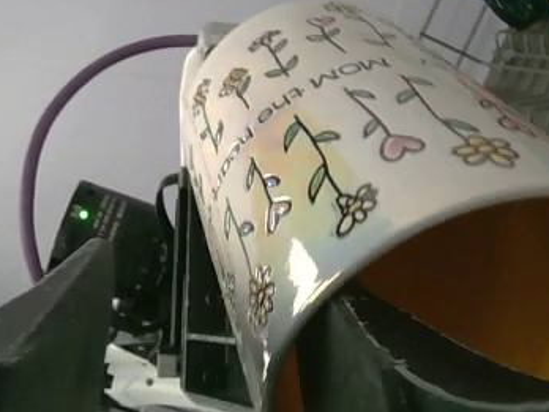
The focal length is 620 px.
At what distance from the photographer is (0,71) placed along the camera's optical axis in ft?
2.320

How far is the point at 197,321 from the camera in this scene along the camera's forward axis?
0.241 meters

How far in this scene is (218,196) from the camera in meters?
0.152

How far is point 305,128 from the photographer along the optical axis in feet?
0.454

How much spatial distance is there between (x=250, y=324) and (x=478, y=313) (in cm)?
7.3

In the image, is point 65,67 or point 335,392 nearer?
point 335,392

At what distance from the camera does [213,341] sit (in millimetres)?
238

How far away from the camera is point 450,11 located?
0.774m

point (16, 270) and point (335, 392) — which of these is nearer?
point (335, 392)

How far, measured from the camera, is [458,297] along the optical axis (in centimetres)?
17.5

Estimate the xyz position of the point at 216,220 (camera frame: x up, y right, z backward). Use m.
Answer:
(-0.003, -0.014, -0.152)

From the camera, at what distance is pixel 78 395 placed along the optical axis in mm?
104

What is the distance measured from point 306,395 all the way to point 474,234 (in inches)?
3.00

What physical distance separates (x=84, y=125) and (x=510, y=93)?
1.621 feet

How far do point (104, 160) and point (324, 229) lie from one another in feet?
2.246

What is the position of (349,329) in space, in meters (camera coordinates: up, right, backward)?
(-0.018, 0.011, -0.093)

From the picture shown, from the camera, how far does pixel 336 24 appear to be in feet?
0.551

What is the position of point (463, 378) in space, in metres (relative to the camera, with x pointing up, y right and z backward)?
(-0.019, 0.021, -0.074)

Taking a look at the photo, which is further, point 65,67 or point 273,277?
point 65,67

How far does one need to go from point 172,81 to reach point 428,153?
662mm

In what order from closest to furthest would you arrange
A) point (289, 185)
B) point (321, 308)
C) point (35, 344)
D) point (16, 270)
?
point (35, 344), point (321, 308), point (289, 185), point (16, 270)

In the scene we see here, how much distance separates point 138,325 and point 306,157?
0.862 ft

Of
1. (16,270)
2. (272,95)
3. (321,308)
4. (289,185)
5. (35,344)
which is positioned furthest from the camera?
(16,270)
